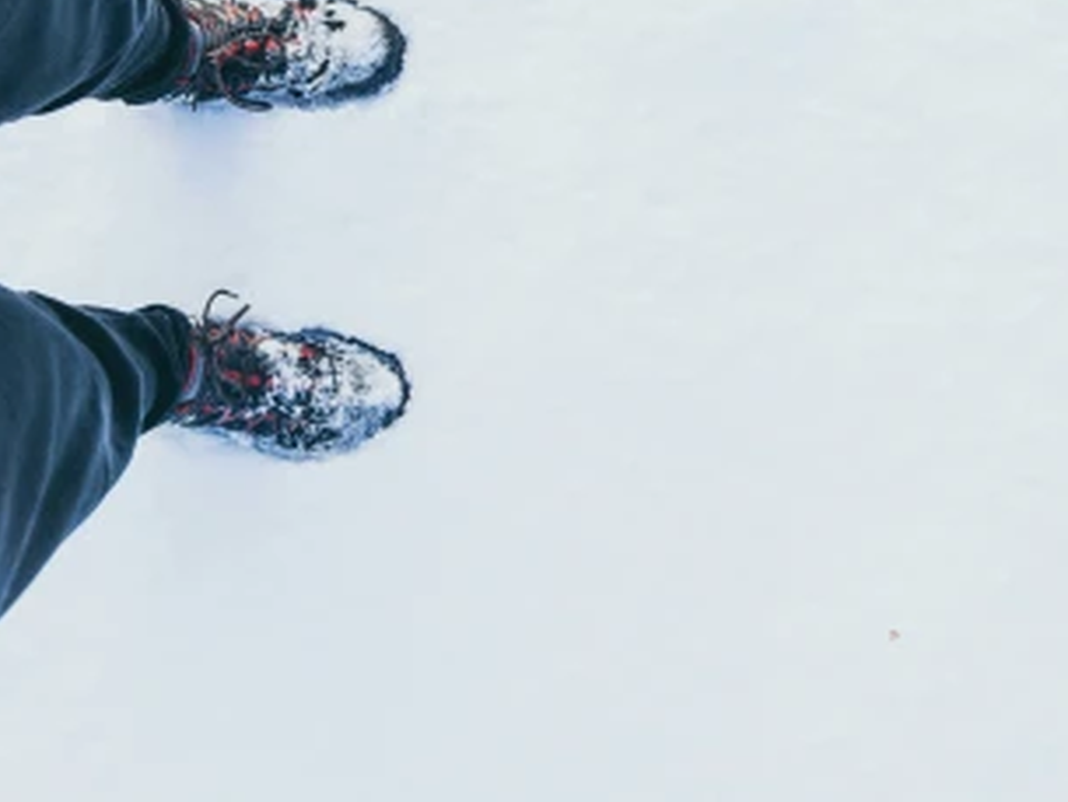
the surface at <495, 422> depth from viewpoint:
174 centimetres
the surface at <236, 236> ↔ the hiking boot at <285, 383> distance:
18 centimetres
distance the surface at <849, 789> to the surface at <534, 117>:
71 centimetres
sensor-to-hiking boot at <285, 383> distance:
168 centimetres
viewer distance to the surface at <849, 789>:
169 centimetres
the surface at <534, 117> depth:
176 centimetres
